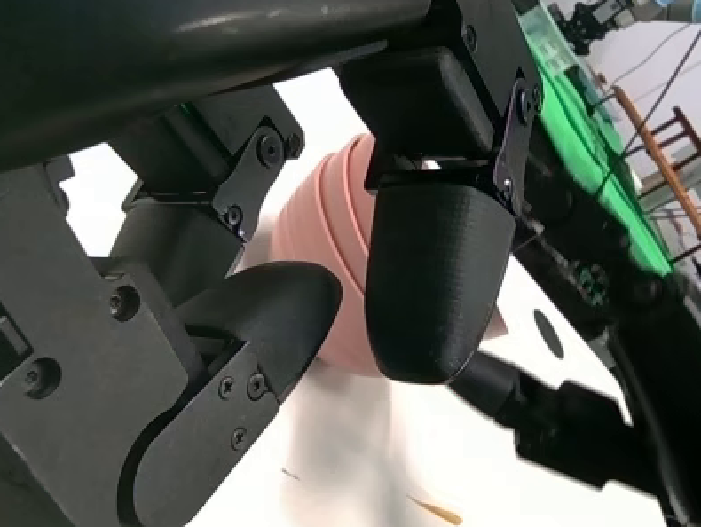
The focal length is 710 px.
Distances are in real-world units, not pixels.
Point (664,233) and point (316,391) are 135.5 cm apart.
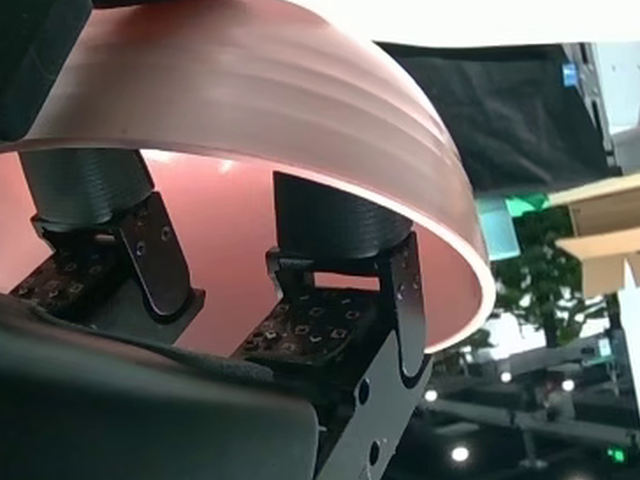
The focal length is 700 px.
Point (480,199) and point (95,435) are 97.9 cm apart.
